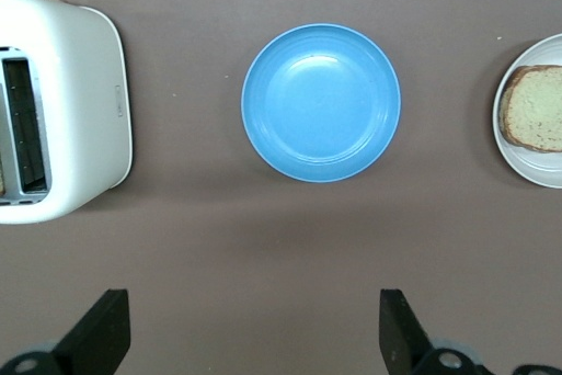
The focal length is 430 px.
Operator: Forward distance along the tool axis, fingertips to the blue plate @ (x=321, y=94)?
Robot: 39.3cm
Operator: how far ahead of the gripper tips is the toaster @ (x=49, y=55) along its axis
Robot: 23.8cm
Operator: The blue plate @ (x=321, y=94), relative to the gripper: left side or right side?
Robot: Right
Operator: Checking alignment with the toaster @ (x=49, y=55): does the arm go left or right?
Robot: Left
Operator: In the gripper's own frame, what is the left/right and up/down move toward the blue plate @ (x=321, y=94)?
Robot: Right: 5.9cm, up: 8.3cm
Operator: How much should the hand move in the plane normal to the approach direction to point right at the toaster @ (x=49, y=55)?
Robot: Left: 20.6cm, up: 11.8cm
